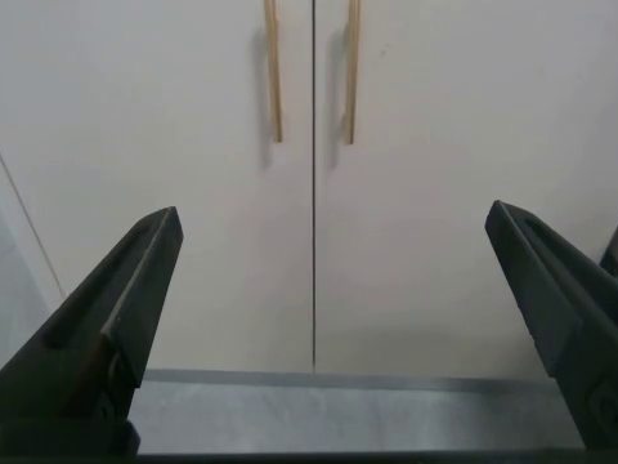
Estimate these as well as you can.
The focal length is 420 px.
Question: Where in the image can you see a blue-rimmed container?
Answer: no blue-rimmed container in view

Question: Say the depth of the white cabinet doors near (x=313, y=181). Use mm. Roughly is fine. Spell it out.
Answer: five hundred thirty-four millimetres

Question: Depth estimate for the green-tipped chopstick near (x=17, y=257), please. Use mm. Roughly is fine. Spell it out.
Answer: no green-tipped chopstick in this image

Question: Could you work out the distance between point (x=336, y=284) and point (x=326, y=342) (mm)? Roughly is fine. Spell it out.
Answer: one hundred thirty-three millimetres

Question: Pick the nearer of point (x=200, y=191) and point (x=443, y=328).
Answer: point (x=200, y=191)

